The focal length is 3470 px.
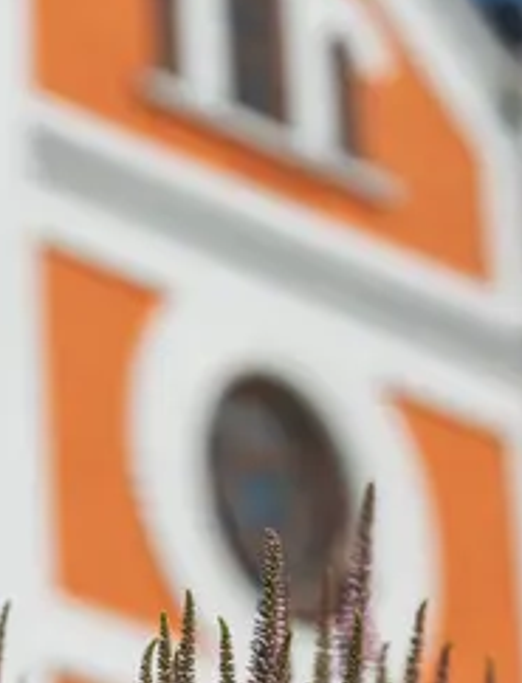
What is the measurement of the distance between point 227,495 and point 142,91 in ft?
6.62

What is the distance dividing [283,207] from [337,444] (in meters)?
1.23

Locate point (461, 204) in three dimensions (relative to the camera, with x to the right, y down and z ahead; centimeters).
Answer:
(108, -74, 1865)

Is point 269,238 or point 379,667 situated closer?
point 379,667

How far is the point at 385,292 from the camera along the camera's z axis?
17677 mm

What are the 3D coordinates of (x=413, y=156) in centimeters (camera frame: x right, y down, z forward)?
(81, -98, 1846)

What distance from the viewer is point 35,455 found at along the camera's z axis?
50.4ft

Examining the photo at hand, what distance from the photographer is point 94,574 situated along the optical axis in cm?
1549

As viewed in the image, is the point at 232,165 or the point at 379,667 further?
the point at 232,165

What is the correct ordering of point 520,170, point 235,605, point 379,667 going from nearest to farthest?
point 379,667
point 235,605
point 520,170

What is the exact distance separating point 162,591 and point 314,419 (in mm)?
1649

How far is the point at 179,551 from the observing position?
1595cm

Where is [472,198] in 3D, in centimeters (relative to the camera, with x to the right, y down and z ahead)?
(114, -77, 1876)

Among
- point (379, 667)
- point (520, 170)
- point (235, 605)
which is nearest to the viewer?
point (379, 667)

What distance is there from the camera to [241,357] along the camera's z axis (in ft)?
55.1

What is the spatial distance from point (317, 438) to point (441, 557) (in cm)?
92

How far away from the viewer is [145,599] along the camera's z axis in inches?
619

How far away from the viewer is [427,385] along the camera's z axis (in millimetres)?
17777

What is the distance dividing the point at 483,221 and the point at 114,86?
2.81 m

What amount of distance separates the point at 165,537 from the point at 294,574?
3.51ft

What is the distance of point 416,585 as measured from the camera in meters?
17.2

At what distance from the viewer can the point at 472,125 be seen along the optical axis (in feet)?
62.2
